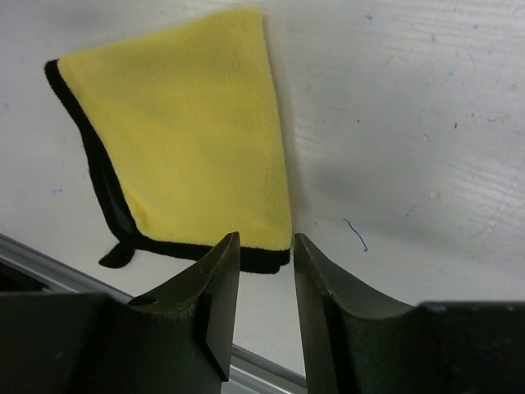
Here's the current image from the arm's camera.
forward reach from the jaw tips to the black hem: 24 millimetres
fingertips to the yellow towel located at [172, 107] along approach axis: 84 millimetres
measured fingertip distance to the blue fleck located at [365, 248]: 75 millimetres
